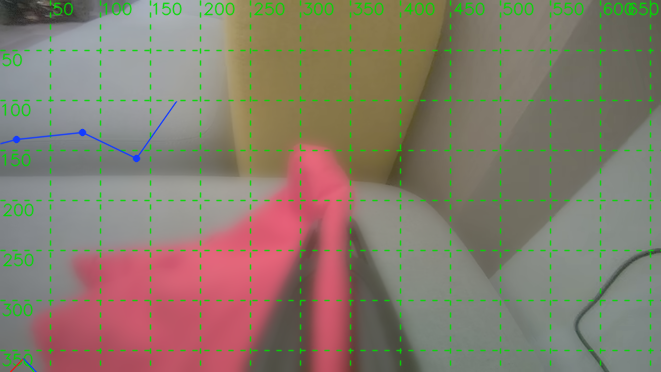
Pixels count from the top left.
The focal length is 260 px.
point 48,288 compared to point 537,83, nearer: Point 48,288
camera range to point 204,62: 0.672 m
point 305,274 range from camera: 0.076 m
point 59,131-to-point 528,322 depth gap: 0.149 m
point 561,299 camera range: 0.468 m
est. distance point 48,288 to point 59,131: 0.351 m
